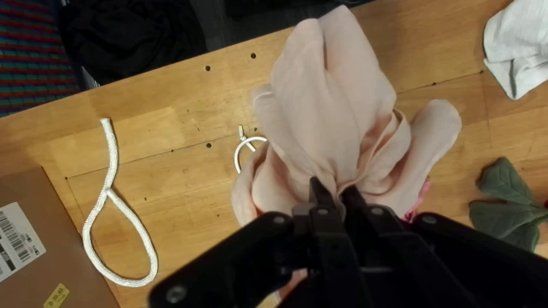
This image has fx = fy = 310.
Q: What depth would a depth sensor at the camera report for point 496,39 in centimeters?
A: 45.1
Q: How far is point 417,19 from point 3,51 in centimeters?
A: 122.1
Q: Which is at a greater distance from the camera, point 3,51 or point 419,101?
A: point 3,51
